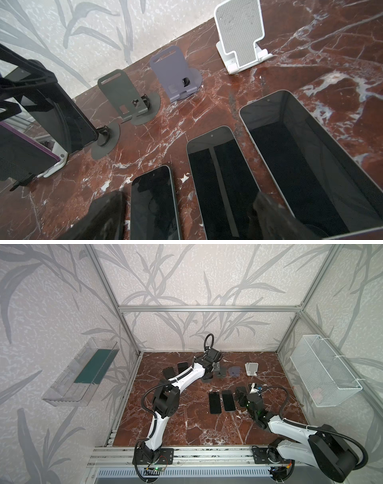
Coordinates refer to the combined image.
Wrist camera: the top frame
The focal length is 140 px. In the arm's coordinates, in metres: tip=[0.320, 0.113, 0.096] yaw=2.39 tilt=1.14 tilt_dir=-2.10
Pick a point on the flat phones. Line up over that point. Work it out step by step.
Flat phones: at (219, 182)
Going straight down, the gripper lands at: (215, 208)
Error right in the picture ≈ 0.008 m
Error up in the picture ≈ 0.025 m
Picture right, in the arm's axes = (cos(yaw), sin(yaw)) = (cos(2.39), sin(2.39)) = (-0.731, 0.683)
Picture up, in the arm's axes = (-sin(yaw), cos(yaw)) = (-0.683, -0.731)
Move = error right × picture right + error up × picture up = 0.008 × (-0.731, 0.683) + 0.025 × (-0.683, -0.731) = (-0.023, -0.013) m
Target = tip + move = (0.320, 0.113) + (-0.023, -0.013) = (0.297, 0.100) m
Length of the move = √((-0.023)² + (-0.013)²) = 0.026 m
Lined up before the move (within 0.02 m)? 0.026 ≥ 0.02, so no
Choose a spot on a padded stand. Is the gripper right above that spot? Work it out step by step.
Padded stand: at (240, 31)
Going straight down, the gripper lands at: (215, 208)
Error right in the picture ≈ 0.084 m
Error up in the picture ≈ 0.219 m
Picture right, in the arm's axes = (cos(yaw), sin(yaw)) = (cos(2.39), sin(2.39)) = (-0.731, 0.683)
Picture up, in the arm's axes = (-sin(yaw), cos(yaw)) = (-0.683, -0.731)
Move = error right × picture right + error up × picture up = 0.084 × (-0.731, 0.683) + 0.219 × (-0.683, -0.731) = (-0.211, -0.103) m
Target = tip + move = (0.320, 0.113) + (-0.211, -0.103) = (0.109, 0.010) m
Length of the move = √((-0.211)² + (-0.103)²) = 0.235 m
Lined up (within 0.02 m)? 0.235 ≥ 0.02, so no
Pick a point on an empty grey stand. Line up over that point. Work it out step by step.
Empty grey stand: at (122, 91)
Going straight down, the gripper lands at: (215, 208)
Error right in the picture ≈ -0.129 m
Error up in the picture ≈ 0.167 m
Picture right, in the arm's axes = (cos(yaw), sin(yaw)) = (cos(2.39), sin(2.39)) = (-0.731, 0.683)
Picture up, in the arm's axes = (-sin(yaw), cos(yaw)) = (-0.683, -0.731)
Move = error right × picture right + error up × picture up = -0.129 × (-0.731, 0.683) + 0.167 × (-0.683, -0.731) = (-0.020, -0.210) m
Target = tip + move = (0.320, 0.113) + (-0.020, -0.210) = (0.300, -0.097) m
Length of the move = √((-0.020)² + (-0.210)²) = 0.211 m
Lined up before the move (within 0.02 m)? 0.211 ≥ 0.02, so no
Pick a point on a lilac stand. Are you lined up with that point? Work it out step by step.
Lilac stand: at (172, 70)
Going straight down, the gripper lands at: (215, 208)
Error right in the picture ≈ -0.037 m
Error up in the picture ≈ 0.189 m
Picture right, in the arm's axes = (cos(yaw), sin(yaw)) = (cos(2.39), sin(2.39)) = (-0.731, 0.683)
Picture up, in the arm's axes = (-sin(yaw), cos(yaw)) = (-0.683, -0.731)
Move = error right × picture right + error up × picture up = -0.037 × (-0.731, 0.683) + 0.189 × (-0.683, -0.731) = (-0.102, -0.163) m
Target = tip + move = (0.320, 0.113) + (-0.102, -0.163) = (0.218, -0.050) m
Length of the move = √((-0.102)² + (-0.163)²) = 0.192 m
Lined up (within 0.02 m)? 0.192 ≥ 0.02, so no
